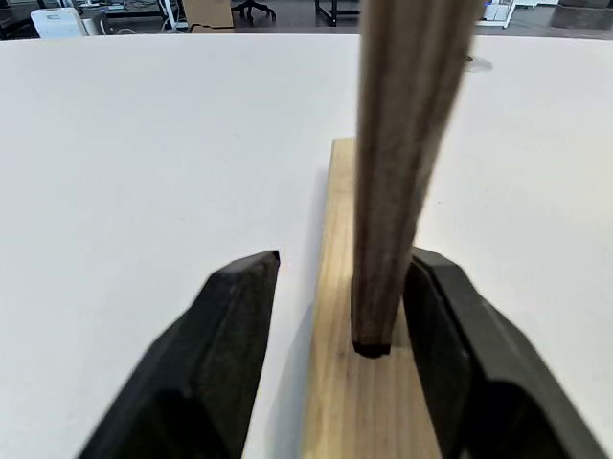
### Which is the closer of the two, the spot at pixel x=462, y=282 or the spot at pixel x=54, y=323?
the spot at pixel x=462, y=282

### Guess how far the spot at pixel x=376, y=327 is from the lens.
0.083 m

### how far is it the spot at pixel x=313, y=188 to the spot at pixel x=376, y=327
0.125 m

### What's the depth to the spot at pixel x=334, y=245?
0.125 m

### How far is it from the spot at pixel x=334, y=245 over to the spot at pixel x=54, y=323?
0.123 m

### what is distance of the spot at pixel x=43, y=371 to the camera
0.108 m

